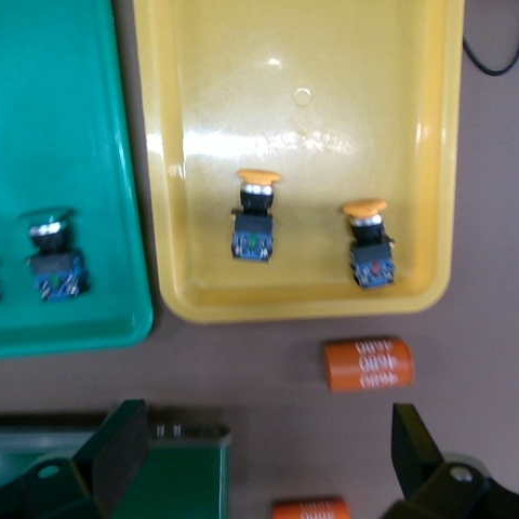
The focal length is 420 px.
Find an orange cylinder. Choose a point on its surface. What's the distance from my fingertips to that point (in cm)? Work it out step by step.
Where the fingertips would meet: pixel (273, 413), depth ≈ 16.4 cm
Orange cylinder: pixel (374, 362), depth ≈ 39.4 cm
Ahead = object depth - fingertip depth = 39.4 - 16.4 = 23.0 cm
Right of the fingertips ≈ 8.0 cm
Down from the fingertips ≈ 3.6 cm
Total distance = sqrt(ahead^2 + right^2 + down^2) = sqrt(23.0^2 + 8.0^2 + 3.6^2) = 24.6 cm
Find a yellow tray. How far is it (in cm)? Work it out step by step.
Location: (333, 94)
Edges: (148, 161), (454, 161)
Apparent size = 454 - 148 = 306 px
Actual size ≈ 26.5 cm
Depth = focal length * actual size / apparent size = 420 * 26.5 / 306 = 36.4 cm
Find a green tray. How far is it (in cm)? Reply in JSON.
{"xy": [40, 132], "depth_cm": 35.7}
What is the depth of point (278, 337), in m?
0.417
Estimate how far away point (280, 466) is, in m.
0.446
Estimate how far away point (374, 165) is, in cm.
39.1
